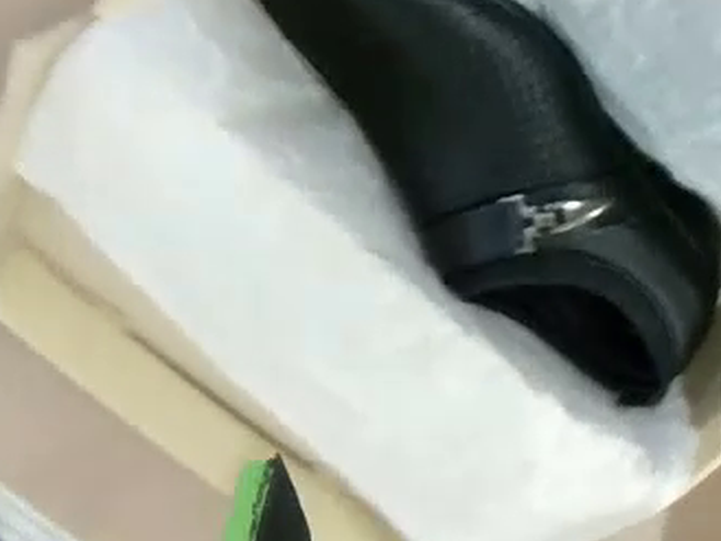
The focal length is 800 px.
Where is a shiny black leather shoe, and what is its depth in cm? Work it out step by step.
Pixel: (485, 160)
Endpoints: (408, 216), (580, 66)
Size in pixels = √((580 − 408)² + (216 − 66)²) = 228 px
Actual size ≈ 9.7 cm
Distance = focal length × actual size ÷ size in pixels = 800 × 9.7 ÷ 228 = 34.0 cm
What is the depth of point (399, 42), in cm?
31.9
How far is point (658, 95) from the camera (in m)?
0.312
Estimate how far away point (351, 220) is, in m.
0.310
